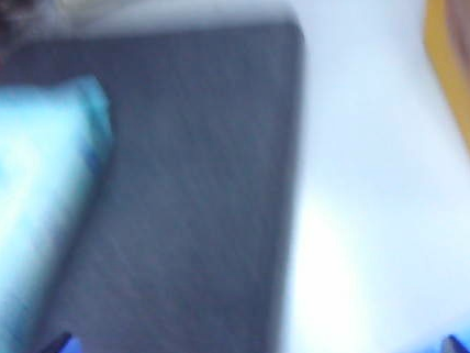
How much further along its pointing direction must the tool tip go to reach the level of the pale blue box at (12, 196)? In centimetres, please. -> roughly 17.4 centimetres
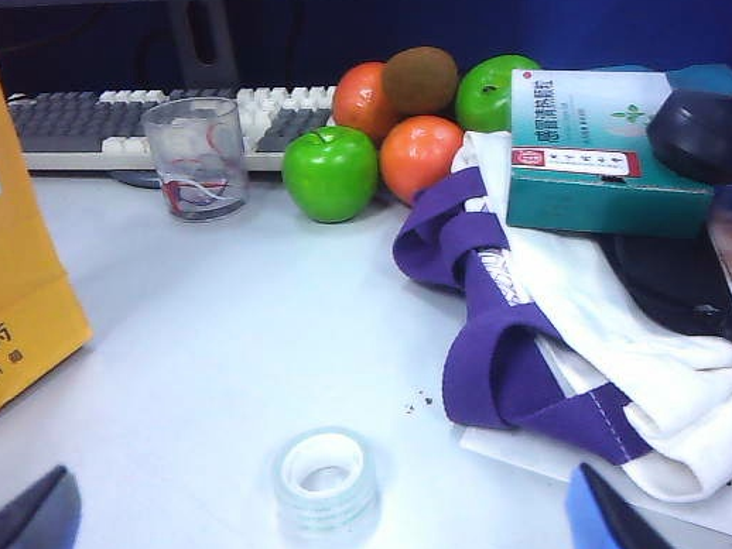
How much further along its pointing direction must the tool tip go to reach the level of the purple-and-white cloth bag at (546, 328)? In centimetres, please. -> roughly 17.1 centimetres
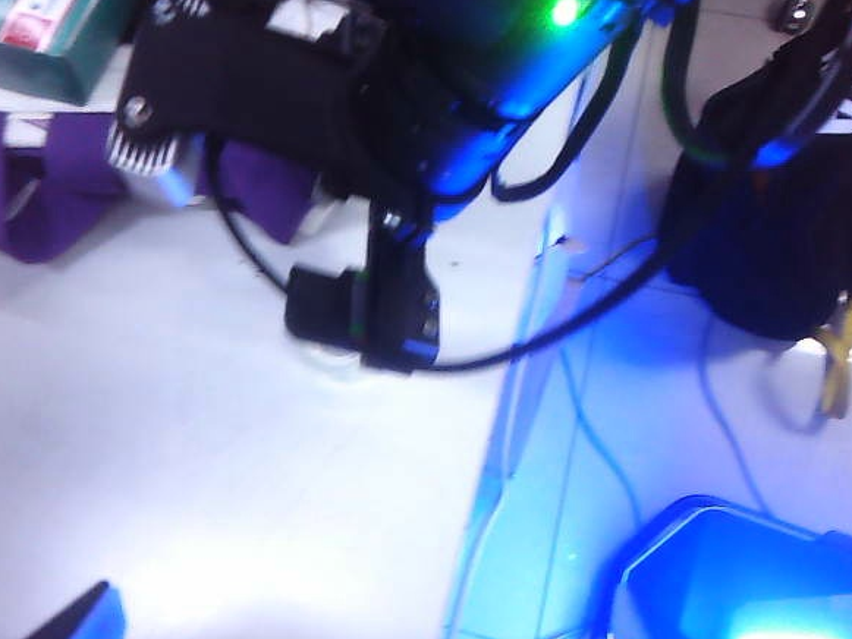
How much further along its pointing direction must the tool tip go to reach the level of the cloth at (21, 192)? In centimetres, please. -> roughly 27.8 centimetres
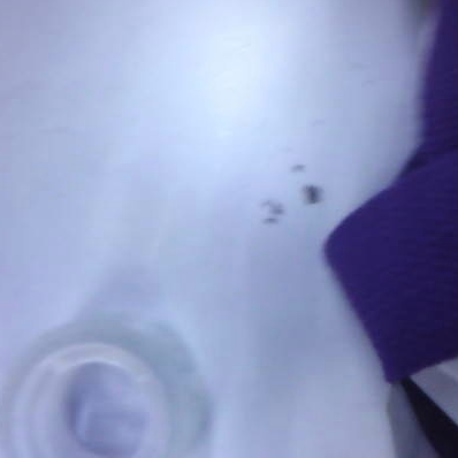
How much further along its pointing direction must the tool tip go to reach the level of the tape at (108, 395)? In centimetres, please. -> roughly 2.6 centimetres
